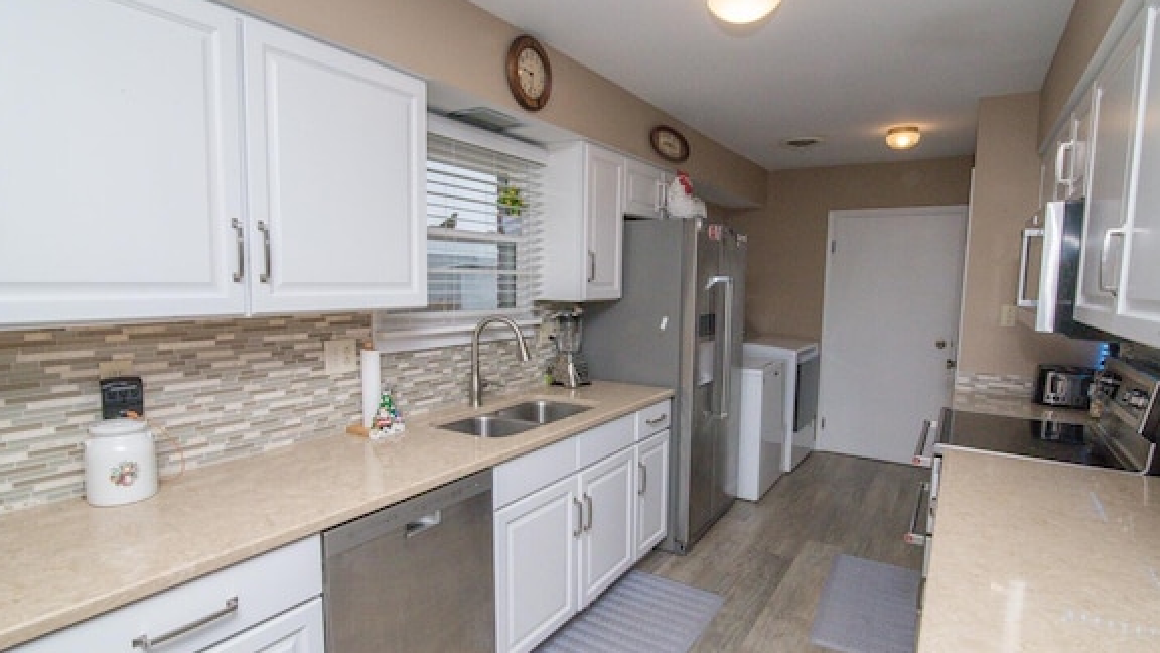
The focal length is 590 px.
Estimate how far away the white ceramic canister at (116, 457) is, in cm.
138.0
